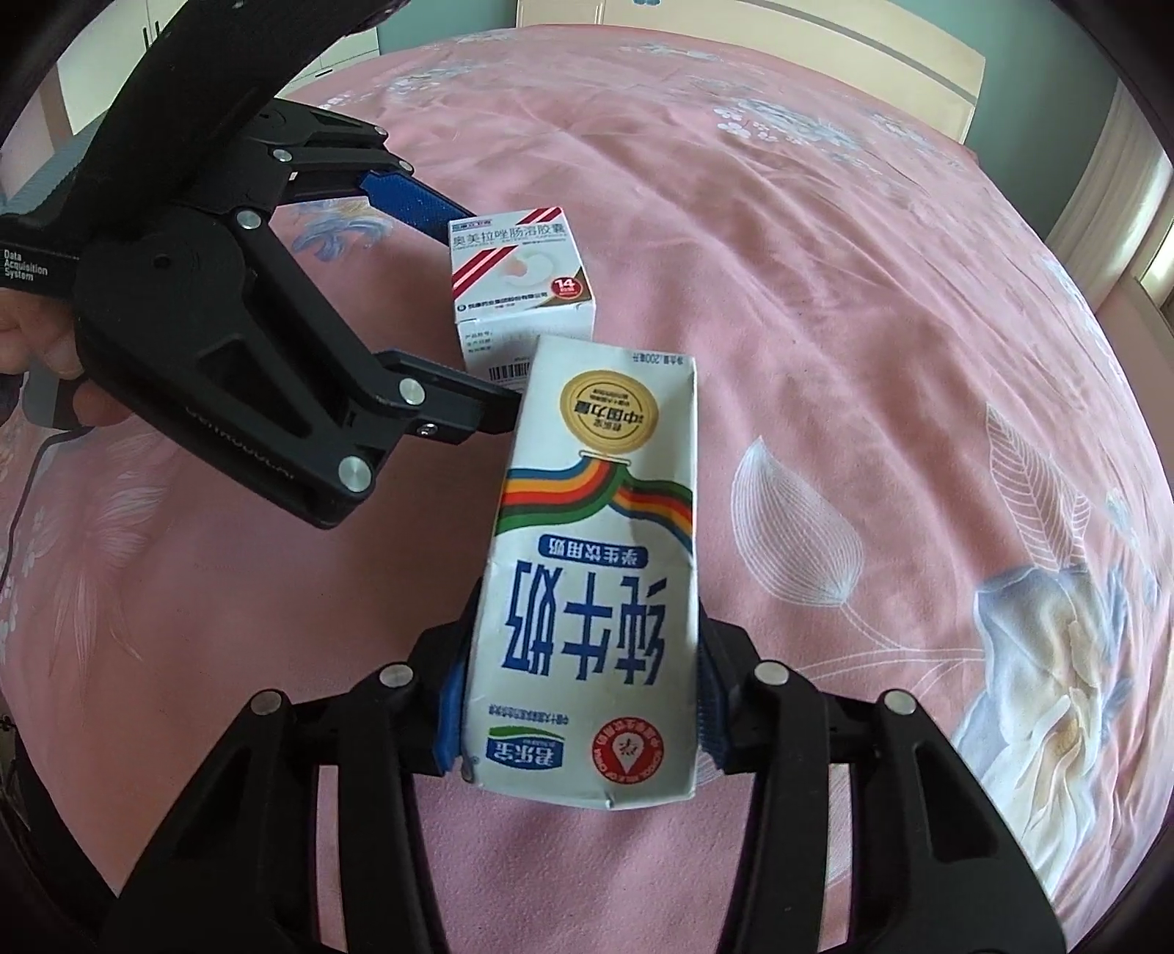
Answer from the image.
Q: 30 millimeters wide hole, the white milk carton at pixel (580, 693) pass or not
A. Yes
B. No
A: B.
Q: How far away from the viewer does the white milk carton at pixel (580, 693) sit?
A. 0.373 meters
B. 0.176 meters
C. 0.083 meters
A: C.
